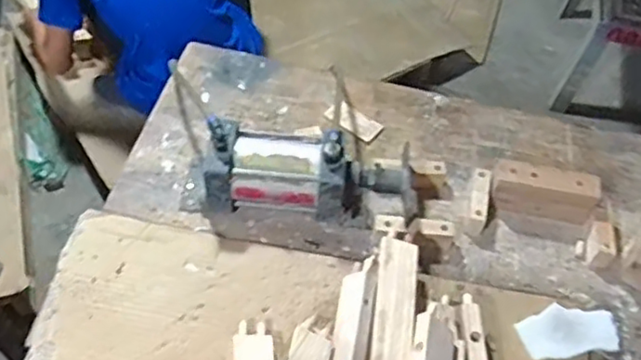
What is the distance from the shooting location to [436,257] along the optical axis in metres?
0.884

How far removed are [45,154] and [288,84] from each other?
1121mm

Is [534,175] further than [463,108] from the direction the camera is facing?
No

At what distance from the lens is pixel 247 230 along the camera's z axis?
0.907m

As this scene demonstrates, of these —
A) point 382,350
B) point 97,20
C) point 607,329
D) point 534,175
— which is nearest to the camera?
point 382,350

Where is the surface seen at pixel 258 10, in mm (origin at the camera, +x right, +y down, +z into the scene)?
(-217, -595, 2291)

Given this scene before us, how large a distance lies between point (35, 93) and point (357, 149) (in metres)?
1.413

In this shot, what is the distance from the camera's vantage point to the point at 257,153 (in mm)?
870

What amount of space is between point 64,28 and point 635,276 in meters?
1.473

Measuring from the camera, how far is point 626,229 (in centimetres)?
94.5

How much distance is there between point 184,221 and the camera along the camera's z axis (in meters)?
0.908

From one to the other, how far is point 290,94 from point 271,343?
47.5cm

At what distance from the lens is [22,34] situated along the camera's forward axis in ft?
7.076

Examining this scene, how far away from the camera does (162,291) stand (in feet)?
2.733

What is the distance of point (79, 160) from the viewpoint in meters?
1.971

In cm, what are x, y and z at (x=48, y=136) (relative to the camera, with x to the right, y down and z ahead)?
(-82.2, -13.1, 197.6)

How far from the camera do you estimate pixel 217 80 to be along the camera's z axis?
3.656 ft

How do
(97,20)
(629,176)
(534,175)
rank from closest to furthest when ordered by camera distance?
1. (534,175)
2. (629,176)
3. (97,20)

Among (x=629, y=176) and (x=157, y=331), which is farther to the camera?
(x=629, y=176)

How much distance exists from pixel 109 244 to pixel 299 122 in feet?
1.206

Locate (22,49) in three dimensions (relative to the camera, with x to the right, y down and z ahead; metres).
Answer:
(-0.977, -0.428, 2.144)

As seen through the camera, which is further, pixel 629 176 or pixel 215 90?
pixel 215 90

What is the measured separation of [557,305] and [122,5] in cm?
121.0
